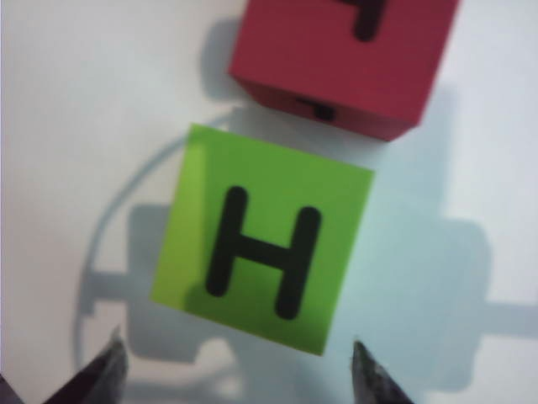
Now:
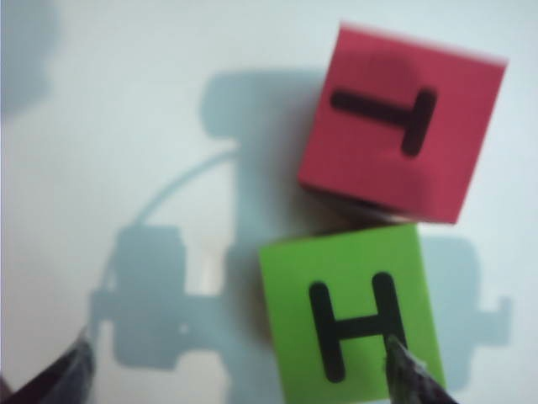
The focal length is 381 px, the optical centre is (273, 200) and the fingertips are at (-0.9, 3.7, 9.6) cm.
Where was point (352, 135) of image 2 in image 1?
[294, 15]
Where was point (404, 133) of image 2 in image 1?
[358, 13]
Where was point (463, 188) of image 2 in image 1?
[426, 82]
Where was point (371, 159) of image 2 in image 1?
[316, 47]
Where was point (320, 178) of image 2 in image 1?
[256, 73]
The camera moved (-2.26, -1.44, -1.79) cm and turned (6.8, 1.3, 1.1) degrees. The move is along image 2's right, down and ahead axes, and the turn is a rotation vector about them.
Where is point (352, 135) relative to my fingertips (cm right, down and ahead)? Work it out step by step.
Match in image 1: (294, 15)
Lens distortion: small
With the camera's turn undone = (294, 15) rotated by (-6.8, -1.3, -1.1) degrees = (282, 68)
Shift in x = 282 - 352 = -70 px
Pixels from centre = 282 - 273 = 9 px
Depth = (focal length * move right - pixels from centre * move ahead) / shift = (381 * (-2.26) - 9 * (-1.79)) / (-70) = (-861.06 - (-16.11)) / (-70) = -844.95 / (-70) = 12.1 cm
Right of the camera = (x - centre x) * depth / focal length = (352 - 273) * 12.1 / 381 = 2.5 cm
Down from the camera = (y - centre y) * depth / focal length = (135 - 200) * 12.1 / 381 = -2.1 cm
Offset = (right, down, depth) - fingertips = (2.5, -2.1, 12.1) - (-0.9, 3.7, 9.6) = (3.4, -5.8, 2.5) cm
If I closed now, would that point be between the fingertips? no
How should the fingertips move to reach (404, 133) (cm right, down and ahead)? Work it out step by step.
Match in image 1: (358, 13)
Lens distortion: small
With the camera's turn undone = (358, 13) rotated by (-6.8, -1.3, -1.1) degrees = (342, 66)
Shift in y = 66 - 133 = -67 px
Pixels from centre = 66 - 200 = -134 px
Depth = (focal length * move down - pixels from centre * move ahead) / shift = (381 * (-1.44) - (-134) * (-1.79)) / (-67) = (-548.64 - 239.86) / (-67) = -788.5 / (-67) = 11.8 cm
Right of the camera = (x - centre x) * depth / focal length = (404 - 273) * 11.8 / 381 = 4.1 cm
Down from the camera = (y - centre y) * depth / focal length = (133 - 200) * 11.8 / 381 = -2.1 cm
Offset = (right, down, depth) - fingertips = (4.1, -2.1, 11.8) - (-0.9, 3.7, 9.6) = (5.0, -5.8, 2.2) cm
If I closed now, would that point be between the fingertips? no
